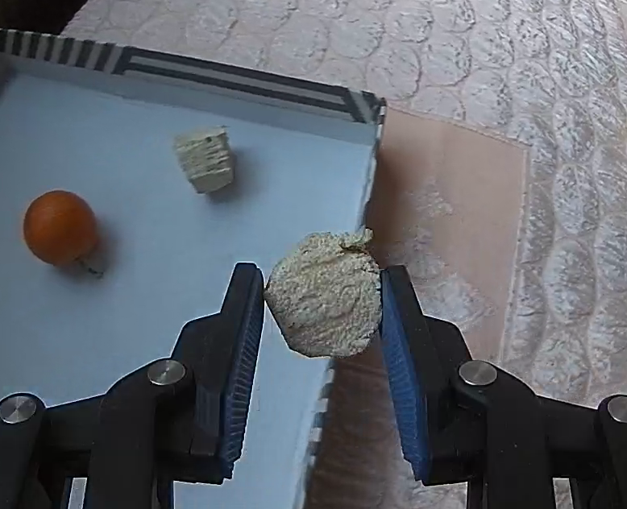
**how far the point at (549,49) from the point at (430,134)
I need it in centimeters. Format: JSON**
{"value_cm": 12.3}

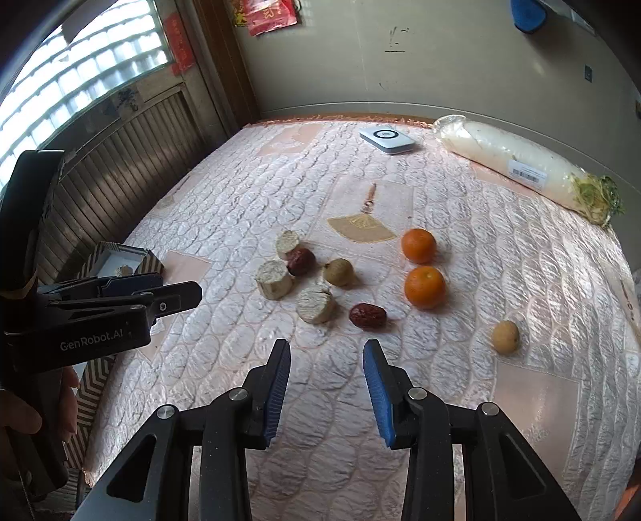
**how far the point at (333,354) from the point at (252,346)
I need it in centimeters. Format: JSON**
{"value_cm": 6.9}

